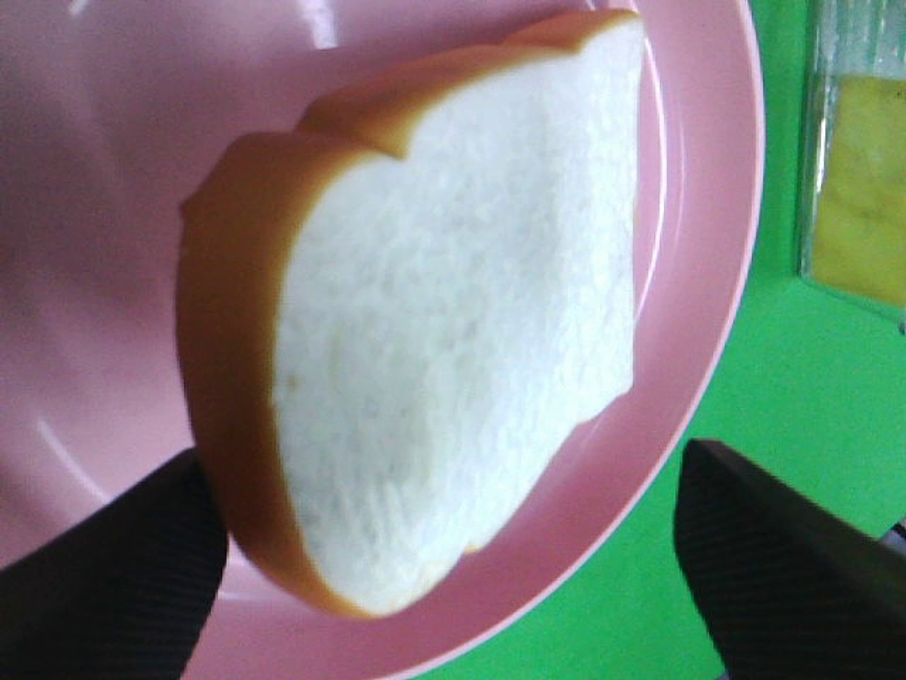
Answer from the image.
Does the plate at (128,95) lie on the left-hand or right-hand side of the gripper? left
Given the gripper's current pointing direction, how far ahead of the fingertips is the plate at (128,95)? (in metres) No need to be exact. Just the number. 0.03
